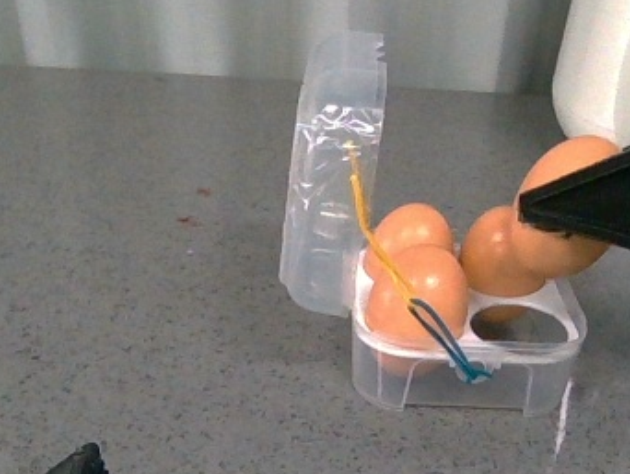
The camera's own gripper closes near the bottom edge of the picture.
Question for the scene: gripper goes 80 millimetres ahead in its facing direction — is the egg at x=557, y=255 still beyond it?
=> Yes
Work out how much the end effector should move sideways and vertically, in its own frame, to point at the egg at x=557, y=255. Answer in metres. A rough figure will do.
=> The gripper should go 0.08 metres to the right and 0.06 metres down.
